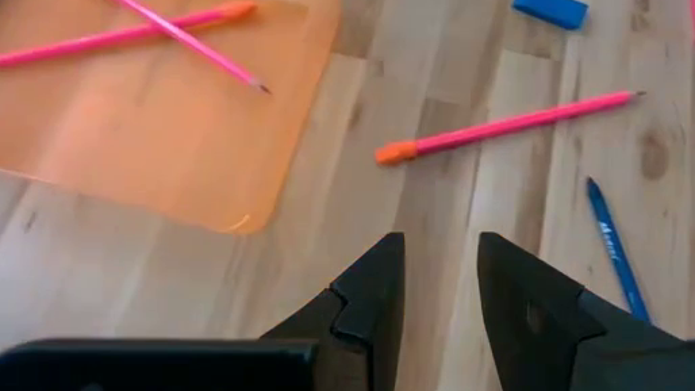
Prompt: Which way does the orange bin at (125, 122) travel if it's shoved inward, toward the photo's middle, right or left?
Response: Right

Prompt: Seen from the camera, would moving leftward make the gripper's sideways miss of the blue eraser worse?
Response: Yes

